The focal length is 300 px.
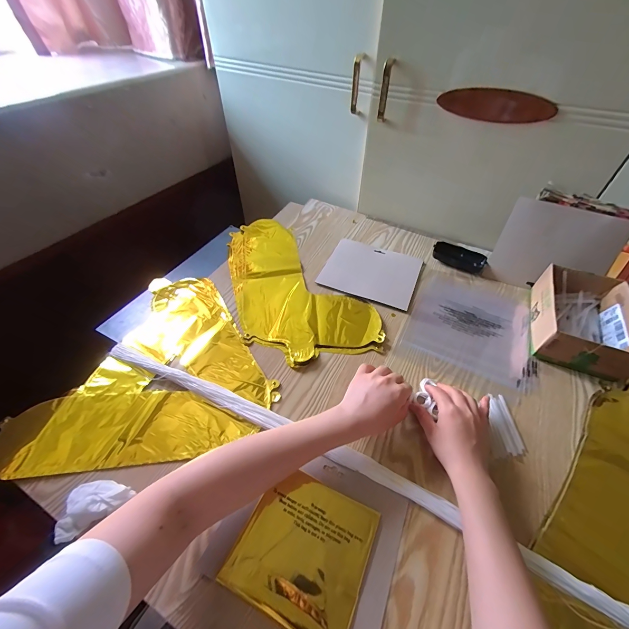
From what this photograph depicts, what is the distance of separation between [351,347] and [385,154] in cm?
50.4

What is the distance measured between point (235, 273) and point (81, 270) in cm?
48.6

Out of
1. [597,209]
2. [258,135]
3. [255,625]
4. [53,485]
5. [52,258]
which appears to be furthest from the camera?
[258,135]

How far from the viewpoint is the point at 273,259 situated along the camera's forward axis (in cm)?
68.3

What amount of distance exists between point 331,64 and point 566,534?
1721 mm

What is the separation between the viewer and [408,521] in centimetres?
35.9

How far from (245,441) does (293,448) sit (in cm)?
5.5

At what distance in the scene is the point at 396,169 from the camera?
0.759 m

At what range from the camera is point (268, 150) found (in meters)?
1.095

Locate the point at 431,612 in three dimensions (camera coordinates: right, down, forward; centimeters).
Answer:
(12.1, 30.7, 30.8)

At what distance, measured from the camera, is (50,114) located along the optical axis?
668 mm

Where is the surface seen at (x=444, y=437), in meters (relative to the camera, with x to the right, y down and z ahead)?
(0.162, 0.154, 0.375)

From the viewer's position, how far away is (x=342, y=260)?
2.215ft

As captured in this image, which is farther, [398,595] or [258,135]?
[258,135]

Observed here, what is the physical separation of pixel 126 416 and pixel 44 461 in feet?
0.346

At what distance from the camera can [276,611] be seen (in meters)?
0.307

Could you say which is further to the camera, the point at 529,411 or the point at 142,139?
the point at 142,139

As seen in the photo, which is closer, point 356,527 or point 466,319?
point 356,527

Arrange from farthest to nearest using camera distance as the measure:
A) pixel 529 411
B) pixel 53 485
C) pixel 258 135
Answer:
pixel 258 135, pixel 529 411, pixel 53 485

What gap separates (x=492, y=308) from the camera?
59.1cm

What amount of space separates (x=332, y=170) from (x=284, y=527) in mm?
1284

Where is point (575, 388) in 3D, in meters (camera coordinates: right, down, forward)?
(0.418, 0.118, 0.478)

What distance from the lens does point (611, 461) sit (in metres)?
0.403
